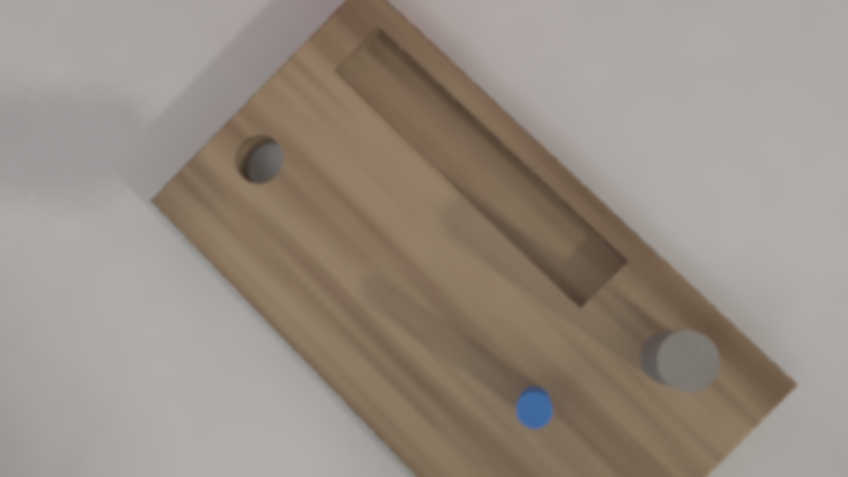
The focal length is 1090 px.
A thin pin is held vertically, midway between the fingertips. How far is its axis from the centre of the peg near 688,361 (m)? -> 0.049m
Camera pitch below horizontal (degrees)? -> 82 deg
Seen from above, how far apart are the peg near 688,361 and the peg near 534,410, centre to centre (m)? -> 0.027m
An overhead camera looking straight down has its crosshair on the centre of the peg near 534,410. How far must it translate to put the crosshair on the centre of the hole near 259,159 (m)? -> 0.075m
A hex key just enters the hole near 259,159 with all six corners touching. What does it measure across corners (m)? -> 0.010m
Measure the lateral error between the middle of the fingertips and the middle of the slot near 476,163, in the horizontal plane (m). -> 0.063m
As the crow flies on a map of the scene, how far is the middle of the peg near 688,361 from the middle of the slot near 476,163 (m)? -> 0.053m
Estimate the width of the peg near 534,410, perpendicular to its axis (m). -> 0.006m
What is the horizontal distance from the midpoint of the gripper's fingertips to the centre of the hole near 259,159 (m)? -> 0.075m
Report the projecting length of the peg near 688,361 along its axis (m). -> 0.031m
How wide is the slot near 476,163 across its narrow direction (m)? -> 0.013m
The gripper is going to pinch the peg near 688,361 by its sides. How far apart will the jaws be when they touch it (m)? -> 0.010m
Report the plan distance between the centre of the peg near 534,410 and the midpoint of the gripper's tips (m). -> 0.023m
